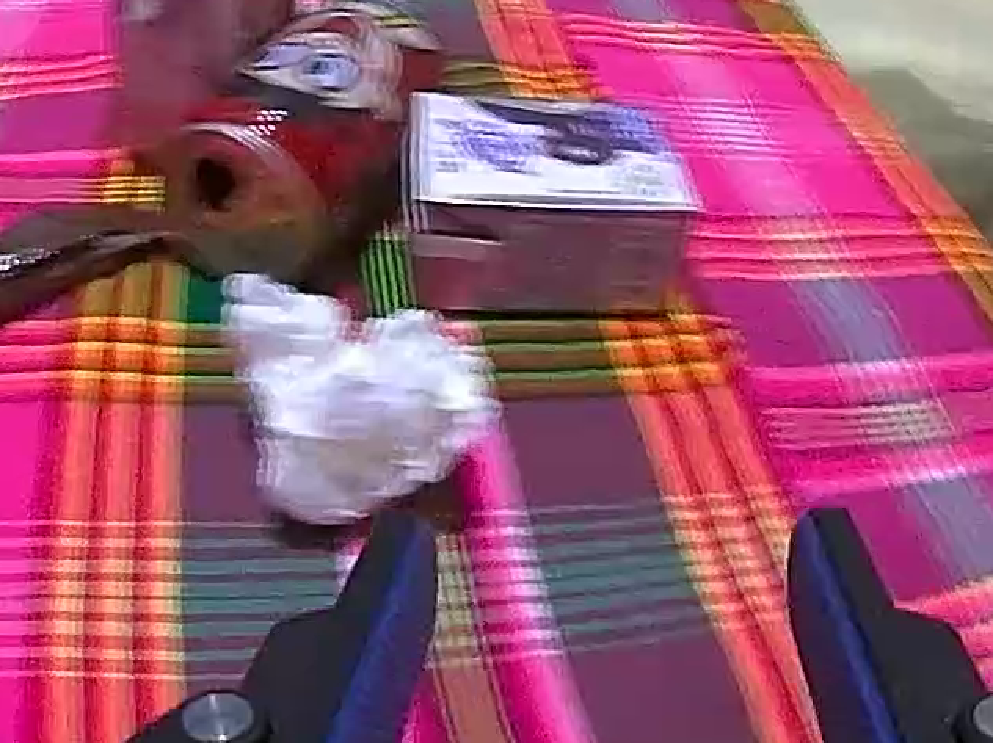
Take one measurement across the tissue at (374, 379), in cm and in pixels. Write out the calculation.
Physical span ≈ 4.7 cm
Edges: (251, 407), (479, 357)
Span in pixels = √((479 - 251)² + (407 - 357)²) = 233 px
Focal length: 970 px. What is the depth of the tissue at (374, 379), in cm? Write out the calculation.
Distance from the camera = focal length · physical span / span in pixels = 970 · 4.7 / 233 = 19.6 cm
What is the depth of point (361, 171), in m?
0.237
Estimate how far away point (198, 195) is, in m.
0.230
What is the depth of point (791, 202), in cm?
32.4
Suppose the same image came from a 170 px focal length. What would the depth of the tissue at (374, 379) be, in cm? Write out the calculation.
Distance from the camera = focal length · physical span / span in pixels = 170 · 4.7 / 233 = 3.4 cm
